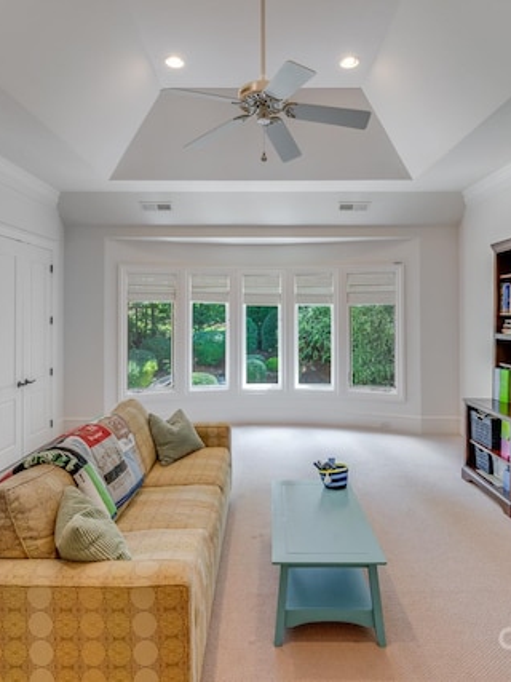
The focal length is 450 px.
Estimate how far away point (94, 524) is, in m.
1.688
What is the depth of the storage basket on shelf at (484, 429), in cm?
387.3
